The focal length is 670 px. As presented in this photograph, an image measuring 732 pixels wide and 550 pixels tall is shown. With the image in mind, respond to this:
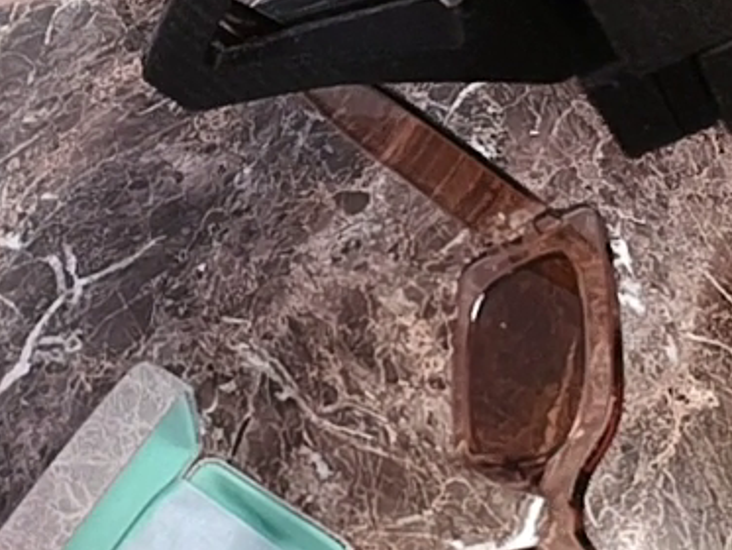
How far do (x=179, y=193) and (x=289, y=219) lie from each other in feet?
0.187

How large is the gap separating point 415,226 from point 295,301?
0.069m

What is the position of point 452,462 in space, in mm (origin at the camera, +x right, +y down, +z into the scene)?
(33, 73, 253)

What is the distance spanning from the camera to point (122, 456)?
163mm

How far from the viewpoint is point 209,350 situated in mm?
274

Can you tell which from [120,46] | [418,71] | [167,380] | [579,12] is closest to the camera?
[579,12]

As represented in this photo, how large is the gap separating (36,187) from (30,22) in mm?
158

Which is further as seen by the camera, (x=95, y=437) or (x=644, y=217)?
(x=644, y=217)

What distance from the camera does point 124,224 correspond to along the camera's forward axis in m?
0.308

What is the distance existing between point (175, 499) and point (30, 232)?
0.541 ft

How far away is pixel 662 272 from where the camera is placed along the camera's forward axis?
31.3 centimetres

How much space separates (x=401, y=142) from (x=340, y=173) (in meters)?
0.195

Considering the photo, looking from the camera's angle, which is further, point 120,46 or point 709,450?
point 120,46

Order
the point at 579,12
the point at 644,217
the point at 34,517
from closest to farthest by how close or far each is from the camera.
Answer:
the point at 579,12 < the point at 34,517 < the point at 644,217

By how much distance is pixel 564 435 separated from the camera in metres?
0.130

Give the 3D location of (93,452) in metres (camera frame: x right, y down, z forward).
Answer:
(-0.072, 0.045, 0.163)

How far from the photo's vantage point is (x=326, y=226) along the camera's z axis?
0.315m

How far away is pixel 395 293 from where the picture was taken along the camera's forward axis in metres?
0.296

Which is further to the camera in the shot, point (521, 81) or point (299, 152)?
point (299, 152)

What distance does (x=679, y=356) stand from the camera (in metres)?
0.285

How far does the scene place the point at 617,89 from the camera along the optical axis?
0.249 ft

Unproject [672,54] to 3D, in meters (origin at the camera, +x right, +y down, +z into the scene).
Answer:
(0.032, -0.024, 0.065)

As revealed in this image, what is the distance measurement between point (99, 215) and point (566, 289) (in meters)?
0.243
